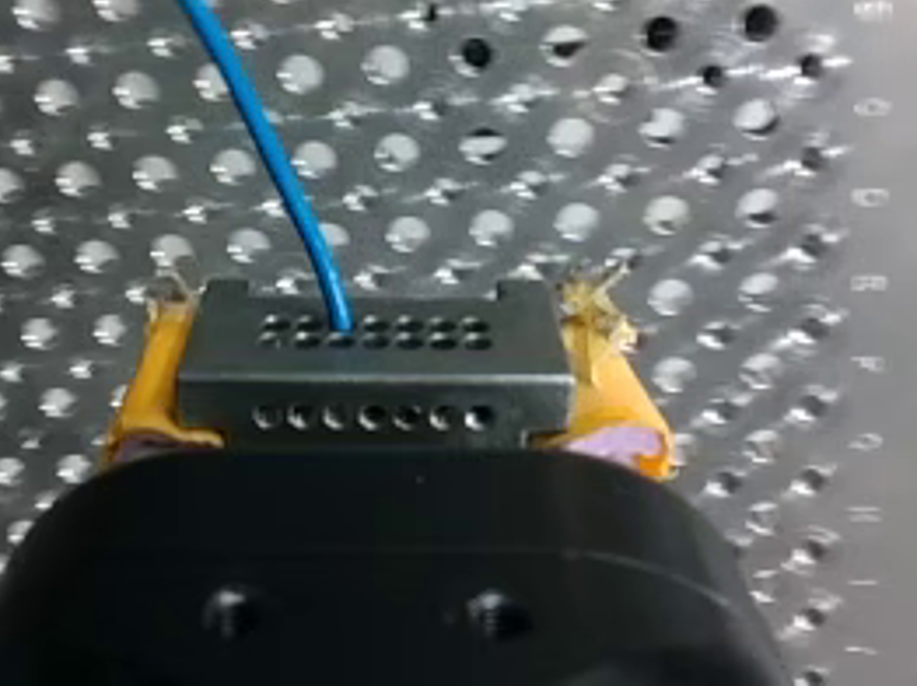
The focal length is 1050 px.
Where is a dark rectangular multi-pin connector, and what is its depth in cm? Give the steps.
Position in the image: (449, 376)
Opposite edges: (180, 364), (568, 364)
Span in pixels = 568 − 180 = 388 px
True span ≈ 4.1 cm
Depth = focal length × true span ÷ span in pixels = 1050 × 4.1 ÷ 388 = 11.1 cm
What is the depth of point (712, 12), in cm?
24.4
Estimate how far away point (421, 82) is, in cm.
25.8
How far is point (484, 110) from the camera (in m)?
0.26
